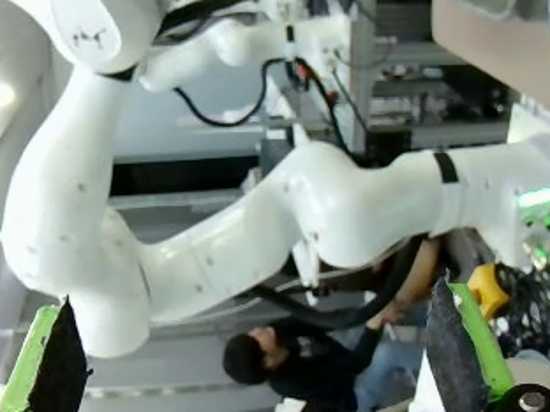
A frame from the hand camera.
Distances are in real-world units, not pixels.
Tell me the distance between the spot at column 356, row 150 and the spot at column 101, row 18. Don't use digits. One hundred fifty-eight centimetres
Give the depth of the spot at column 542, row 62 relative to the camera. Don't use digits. Sixty-seven centimetres
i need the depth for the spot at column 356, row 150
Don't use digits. Two hundred three centimetres
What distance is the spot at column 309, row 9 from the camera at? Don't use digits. Two hundred seven centimetres
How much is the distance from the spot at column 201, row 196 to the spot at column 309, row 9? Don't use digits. Three hundred fifty-six centimetres
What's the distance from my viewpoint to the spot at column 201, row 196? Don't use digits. Five hundred fifty centimetres
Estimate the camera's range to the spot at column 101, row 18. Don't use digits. Fifty-one centimetres
